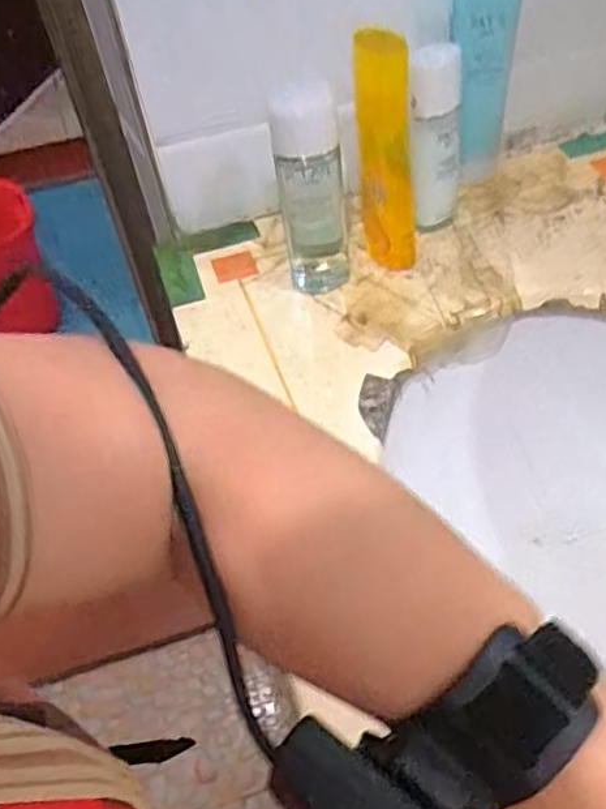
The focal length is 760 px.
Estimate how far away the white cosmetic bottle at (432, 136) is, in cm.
61.7
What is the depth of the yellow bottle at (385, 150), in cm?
58.9
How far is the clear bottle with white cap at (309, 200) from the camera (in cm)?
58.5
